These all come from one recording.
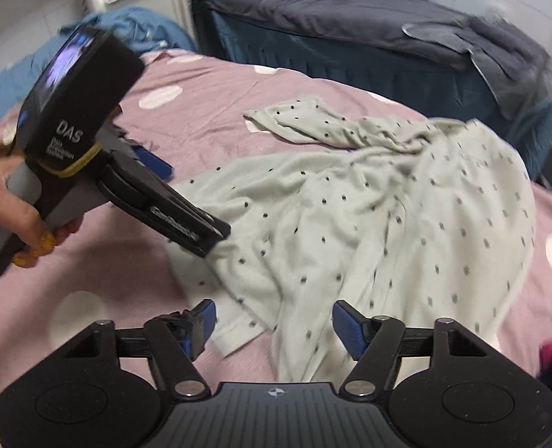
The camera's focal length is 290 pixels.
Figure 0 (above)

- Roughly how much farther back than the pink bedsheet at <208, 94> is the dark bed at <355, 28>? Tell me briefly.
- Just about 25.1 cm.
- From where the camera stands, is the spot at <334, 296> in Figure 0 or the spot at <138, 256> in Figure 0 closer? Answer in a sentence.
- The spot at <334, 296> in Figure 0 is nearer.
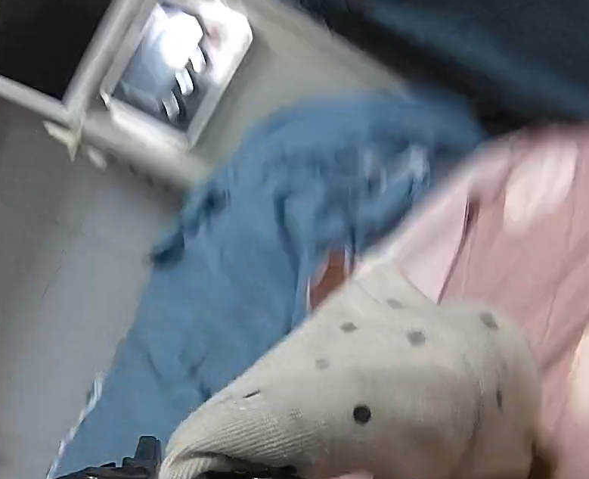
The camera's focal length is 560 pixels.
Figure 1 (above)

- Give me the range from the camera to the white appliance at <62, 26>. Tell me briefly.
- Somewhere near 87.0 cm.
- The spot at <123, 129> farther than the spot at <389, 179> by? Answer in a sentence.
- That's about 32.3 cm.
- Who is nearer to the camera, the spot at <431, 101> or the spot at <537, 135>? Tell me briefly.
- Closer: the spot at <537, 135>
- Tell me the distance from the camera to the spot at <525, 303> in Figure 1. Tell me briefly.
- Approximately 33.8 cm.
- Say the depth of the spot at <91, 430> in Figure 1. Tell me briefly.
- Estimated at 63.5 cm.
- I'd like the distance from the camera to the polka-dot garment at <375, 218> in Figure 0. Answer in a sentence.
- It's about 22.2 cm away.
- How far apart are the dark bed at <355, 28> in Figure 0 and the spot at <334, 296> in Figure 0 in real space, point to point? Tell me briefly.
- Roughly 73.4 cm.
